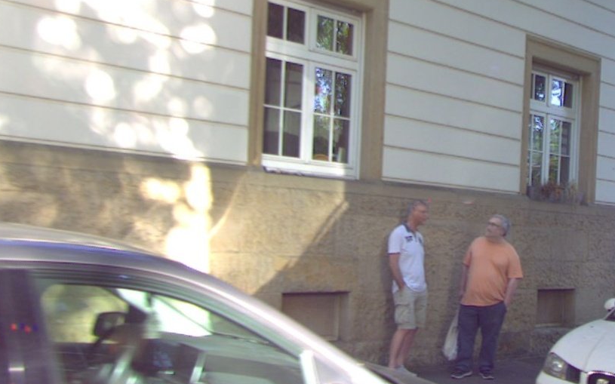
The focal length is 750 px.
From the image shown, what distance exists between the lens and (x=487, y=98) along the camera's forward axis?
8782mm

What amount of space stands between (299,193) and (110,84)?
1.94 meters

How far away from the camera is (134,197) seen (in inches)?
253

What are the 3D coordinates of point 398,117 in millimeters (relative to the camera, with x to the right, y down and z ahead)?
(989, -770, 8082)

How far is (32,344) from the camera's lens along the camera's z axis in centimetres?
327

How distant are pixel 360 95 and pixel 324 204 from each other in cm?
130

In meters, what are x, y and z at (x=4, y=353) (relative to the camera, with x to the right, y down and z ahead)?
(-1.26, 0.66, 3.30)

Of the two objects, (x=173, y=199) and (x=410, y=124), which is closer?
(x=173, y=199)

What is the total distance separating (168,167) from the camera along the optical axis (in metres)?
6.58

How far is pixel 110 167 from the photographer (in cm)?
632

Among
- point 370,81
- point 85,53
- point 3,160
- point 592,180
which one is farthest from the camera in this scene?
point 592,180

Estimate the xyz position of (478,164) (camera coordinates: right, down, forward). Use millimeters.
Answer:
(2026, -324, 8711)

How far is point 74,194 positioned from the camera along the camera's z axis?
6.17 meters

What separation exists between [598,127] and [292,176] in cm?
500

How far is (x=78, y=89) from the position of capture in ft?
20.6

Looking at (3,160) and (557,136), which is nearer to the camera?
(3,160)

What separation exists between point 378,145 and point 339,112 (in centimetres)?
52

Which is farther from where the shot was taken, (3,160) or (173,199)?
(173,199)

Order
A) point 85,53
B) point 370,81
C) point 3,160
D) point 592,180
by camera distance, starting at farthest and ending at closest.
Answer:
point 592,180 → point 370,81 → point 85,53 → point 3,160

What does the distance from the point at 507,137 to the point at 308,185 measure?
297cm

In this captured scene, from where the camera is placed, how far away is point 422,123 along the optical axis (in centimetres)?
824

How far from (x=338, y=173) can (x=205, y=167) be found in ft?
5.38

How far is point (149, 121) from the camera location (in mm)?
6583
